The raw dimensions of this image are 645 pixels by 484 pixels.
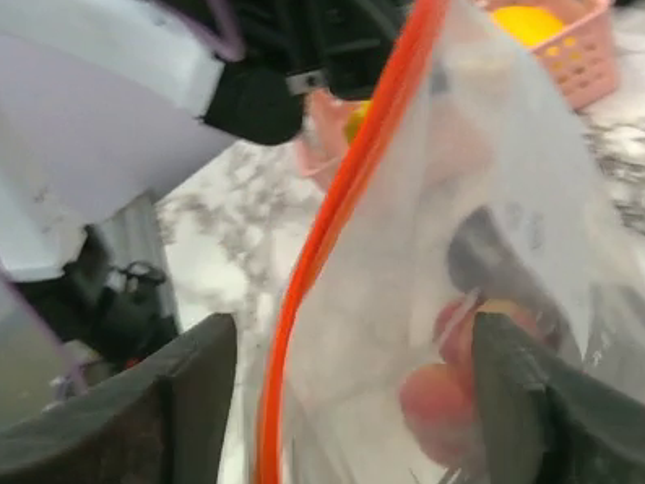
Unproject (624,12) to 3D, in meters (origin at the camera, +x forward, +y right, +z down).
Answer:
(0.595, 0.294, -0.224)

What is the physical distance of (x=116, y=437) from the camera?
0.264ft

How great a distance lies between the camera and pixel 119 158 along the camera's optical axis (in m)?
0.881

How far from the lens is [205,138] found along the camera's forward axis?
35.31 inches

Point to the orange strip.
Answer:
[348, 159]

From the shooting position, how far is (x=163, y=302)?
70.8cm

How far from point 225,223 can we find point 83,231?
186 mm

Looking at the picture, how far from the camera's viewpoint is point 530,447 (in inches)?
3.54

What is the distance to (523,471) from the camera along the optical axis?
0.095 meters

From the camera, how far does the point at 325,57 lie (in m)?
0.311

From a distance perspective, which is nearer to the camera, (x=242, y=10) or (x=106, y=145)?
(x=242, y=10)

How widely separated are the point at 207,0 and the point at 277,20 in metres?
0.040

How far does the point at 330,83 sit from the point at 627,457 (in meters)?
0.274

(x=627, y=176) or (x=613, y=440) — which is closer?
(x=613, y=440)

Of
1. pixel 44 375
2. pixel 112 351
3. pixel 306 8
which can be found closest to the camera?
pixel 306 8

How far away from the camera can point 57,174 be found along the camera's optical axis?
0.871 meters

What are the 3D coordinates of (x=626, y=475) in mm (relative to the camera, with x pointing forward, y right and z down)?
(58, 29, 22)

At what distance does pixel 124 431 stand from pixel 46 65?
2.654 feet
